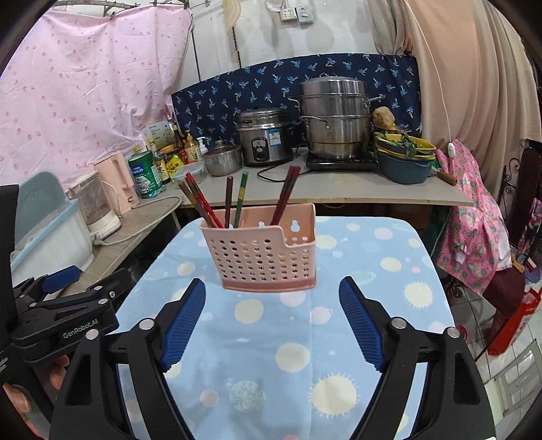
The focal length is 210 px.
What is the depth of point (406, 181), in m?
0.607
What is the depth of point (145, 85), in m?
0.787
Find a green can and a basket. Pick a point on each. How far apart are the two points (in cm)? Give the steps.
Green can: pixel (145, 173), depth ≈ 78.8 cm
Basket: pixel (256, 257), depth ≈ 34.0 cm
Difference across the image ≈ 60.7 cm
Depth difference = 78.8 − 34.0 = 44.8 cm
Distance = √(difference across the image² + depth difference²) = √(60.7² + 44.8²) = 75.4 cm
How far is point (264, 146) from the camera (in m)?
0.849
